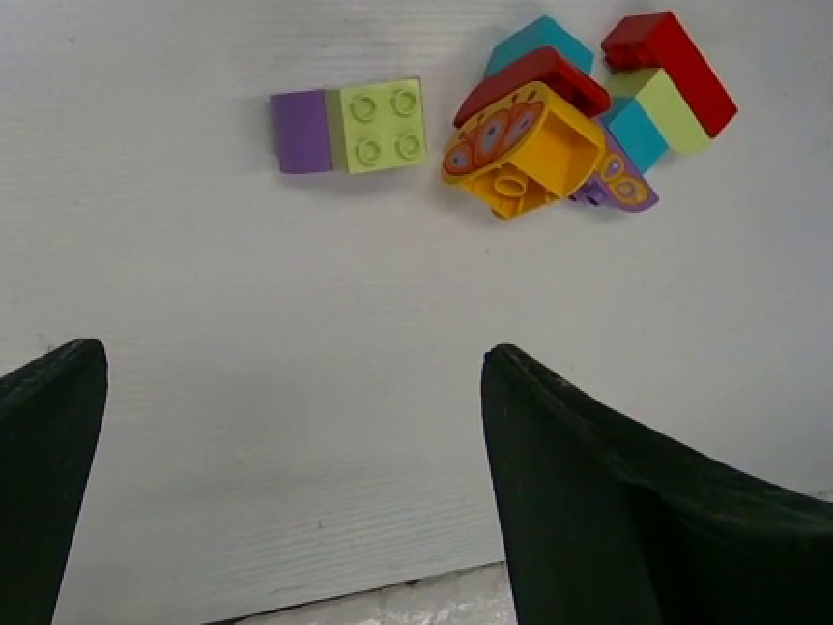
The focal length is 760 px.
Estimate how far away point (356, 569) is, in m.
0.380
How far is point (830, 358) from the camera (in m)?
0.453
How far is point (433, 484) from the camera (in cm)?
38.3
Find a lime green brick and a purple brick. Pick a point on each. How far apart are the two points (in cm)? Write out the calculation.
Lime green brick: at (375, 124), depth ≈ 27.6 cm
Purple brick: at (298, 113), depth ≈ 29.2 cm
Offset in the image plane ≈ 3.0 cm
Depth offset = 29.2 - 27.6 = 1.6 cm
Total distance = sqrt(offset in the image plane^2 + depth offset^2) = sqrt(3.0^2 + 1.6^2) = 3.4 cm
